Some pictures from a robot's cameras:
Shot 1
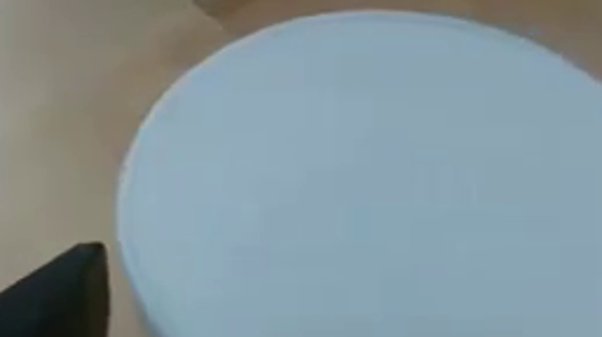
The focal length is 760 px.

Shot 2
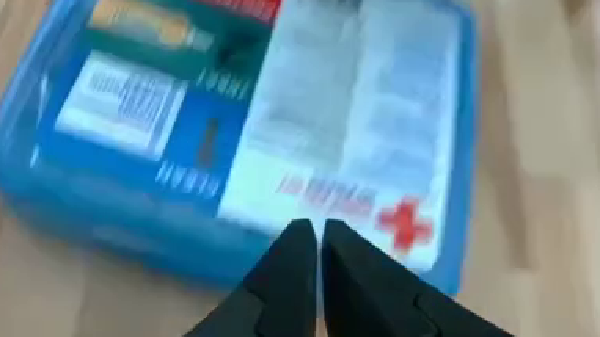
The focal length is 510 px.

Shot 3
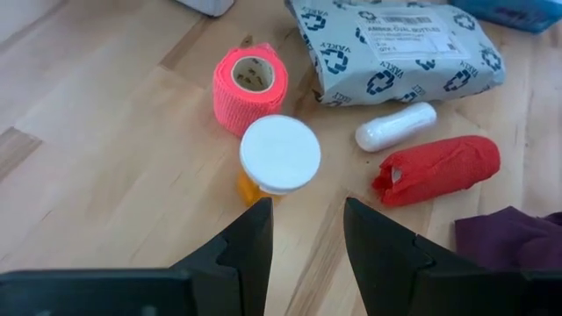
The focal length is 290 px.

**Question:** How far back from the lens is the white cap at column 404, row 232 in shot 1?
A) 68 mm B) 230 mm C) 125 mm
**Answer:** A

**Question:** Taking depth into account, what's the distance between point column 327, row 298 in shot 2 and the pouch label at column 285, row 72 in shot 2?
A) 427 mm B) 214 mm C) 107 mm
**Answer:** C

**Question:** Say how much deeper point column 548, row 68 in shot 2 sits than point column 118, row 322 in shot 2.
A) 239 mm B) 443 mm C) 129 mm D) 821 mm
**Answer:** C

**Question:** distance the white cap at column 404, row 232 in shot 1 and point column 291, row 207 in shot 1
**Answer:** 10 mm.

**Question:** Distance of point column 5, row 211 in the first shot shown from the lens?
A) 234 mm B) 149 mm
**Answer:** B

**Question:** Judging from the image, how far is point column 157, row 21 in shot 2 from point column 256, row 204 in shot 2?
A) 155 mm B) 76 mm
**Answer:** B

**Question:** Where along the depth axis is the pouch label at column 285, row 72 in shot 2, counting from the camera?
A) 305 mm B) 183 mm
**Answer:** B

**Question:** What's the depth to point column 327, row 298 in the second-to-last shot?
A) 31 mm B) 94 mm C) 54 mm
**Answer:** B

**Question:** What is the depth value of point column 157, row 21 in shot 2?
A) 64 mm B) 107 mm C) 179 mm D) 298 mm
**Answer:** C

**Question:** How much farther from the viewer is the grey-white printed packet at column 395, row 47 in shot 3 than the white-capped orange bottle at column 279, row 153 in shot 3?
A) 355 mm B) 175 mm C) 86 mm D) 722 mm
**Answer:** C

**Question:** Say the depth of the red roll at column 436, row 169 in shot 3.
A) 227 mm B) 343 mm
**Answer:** A

